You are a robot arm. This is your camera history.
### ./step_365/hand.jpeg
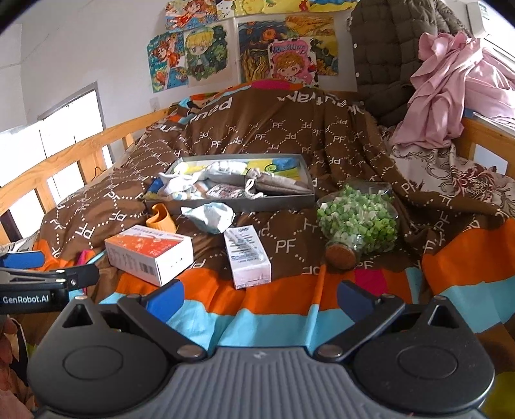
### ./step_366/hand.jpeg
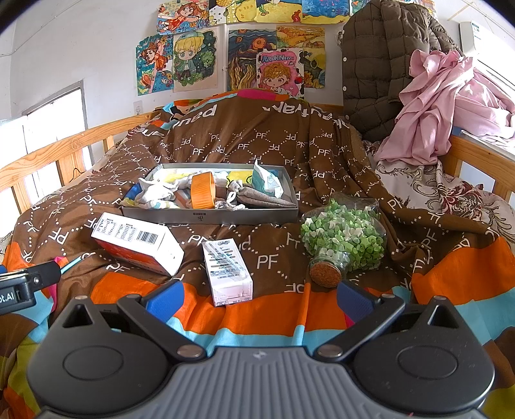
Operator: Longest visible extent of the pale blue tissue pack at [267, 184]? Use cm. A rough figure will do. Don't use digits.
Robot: Seven centimetres
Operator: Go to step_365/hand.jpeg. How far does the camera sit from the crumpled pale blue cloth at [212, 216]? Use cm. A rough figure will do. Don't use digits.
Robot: Forty centimetres
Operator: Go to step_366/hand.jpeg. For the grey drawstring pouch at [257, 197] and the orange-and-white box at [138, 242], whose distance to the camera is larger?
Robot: The grey drawstring pouch
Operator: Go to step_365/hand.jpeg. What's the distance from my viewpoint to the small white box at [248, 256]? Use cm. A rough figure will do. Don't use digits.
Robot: Thirty-three centimetres
